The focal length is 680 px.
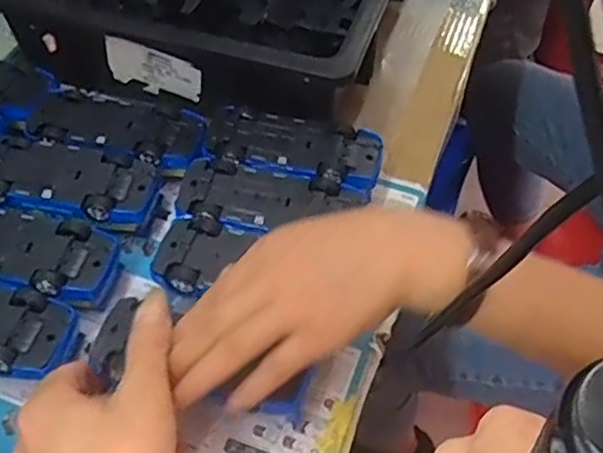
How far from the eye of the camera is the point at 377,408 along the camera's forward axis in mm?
841

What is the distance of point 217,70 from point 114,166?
0.107 m

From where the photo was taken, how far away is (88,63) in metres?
0.566

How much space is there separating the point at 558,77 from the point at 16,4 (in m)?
0.706

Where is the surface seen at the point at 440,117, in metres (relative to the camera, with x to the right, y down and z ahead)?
(0.119, -0.093, 0.579)

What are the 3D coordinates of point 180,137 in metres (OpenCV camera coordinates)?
(-0.090, -0.067, 0.509)

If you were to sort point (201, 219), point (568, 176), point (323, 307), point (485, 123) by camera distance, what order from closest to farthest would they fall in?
1. point (323, 307)
2. point (201, 219)
3. point (568, 176)
4. point (485, 123)

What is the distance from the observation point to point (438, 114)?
1.912 ft

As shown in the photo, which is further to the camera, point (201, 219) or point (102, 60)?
point (102, 60)

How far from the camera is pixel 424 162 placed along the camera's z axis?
536mm

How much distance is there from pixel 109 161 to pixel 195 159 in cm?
6.1

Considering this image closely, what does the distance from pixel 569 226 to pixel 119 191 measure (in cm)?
66.6

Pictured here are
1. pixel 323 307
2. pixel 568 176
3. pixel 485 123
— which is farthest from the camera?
pixel 485 123

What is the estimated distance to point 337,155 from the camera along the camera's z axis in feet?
1.625

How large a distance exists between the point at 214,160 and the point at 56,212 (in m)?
0.113

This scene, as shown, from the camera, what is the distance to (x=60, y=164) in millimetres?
490

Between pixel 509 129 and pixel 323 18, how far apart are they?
56.4 centimetres

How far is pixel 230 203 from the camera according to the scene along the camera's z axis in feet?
1.535

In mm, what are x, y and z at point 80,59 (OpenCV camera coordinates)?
(-182, -137, 565)

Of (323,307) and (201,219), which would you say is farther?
(201,219)

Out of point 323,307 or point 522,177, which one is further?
point 522,177

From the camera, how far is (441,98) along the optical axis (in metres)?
0.599

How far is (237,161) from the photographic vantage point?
1.613 ft
